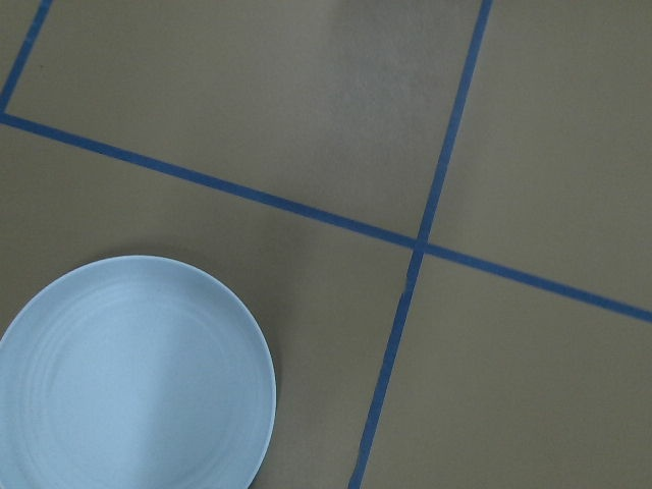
1. Estimate depth: point (x=623, y=387). Measure in m.
It's 0.424 m away.
2. If I'm looking through this camera, how far away is point (x=170, y=432), in m?
The depth is 0.400 m.
3. In this picture, how far from the camera is point (x=556, y=287), in m?
The depth is 0.433 m.
4. what depth is point (x=485, y=99) at
Measure in m.
0.454 m.
5. How far does point (x=224, y=129) lie from the point of view of this shot, in m?
About 0.438 m from the camera.
6. What's the range from the camera to point (x=306, y=193), in m?
I'd estimate 0.434 m.
